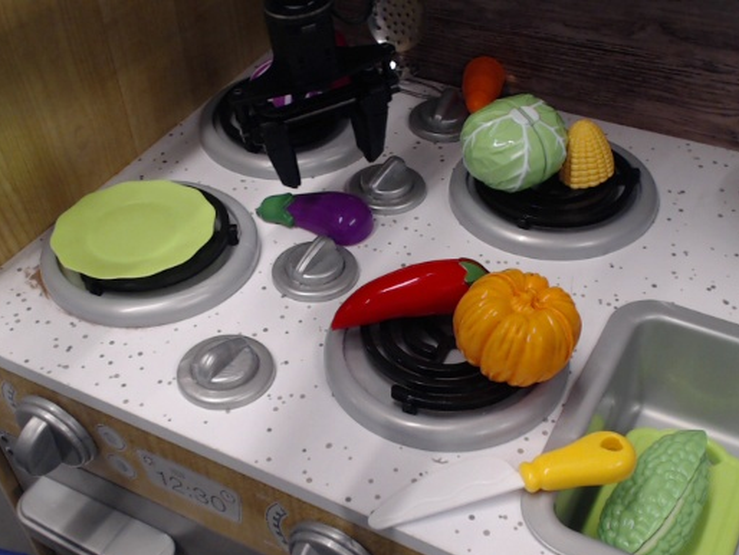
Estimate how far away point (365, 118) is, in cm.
53.9
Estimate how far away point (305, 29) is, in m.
0.480
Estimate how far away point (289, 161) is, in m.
0.533
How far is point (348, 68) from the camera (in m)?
0.510
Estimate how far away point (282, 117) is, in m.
0.520
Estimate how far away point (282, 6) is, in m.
0.471
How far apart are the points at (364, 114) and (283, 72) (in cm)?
5.6
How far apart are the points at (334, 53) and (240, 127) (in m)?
0.070
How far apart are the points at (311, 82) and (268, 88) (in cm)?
2.5
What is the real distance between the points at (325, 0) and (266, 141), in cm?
8.8
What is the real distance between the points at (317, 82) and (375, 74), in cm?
4.1
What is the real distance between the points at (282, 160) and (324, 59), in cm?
6.6
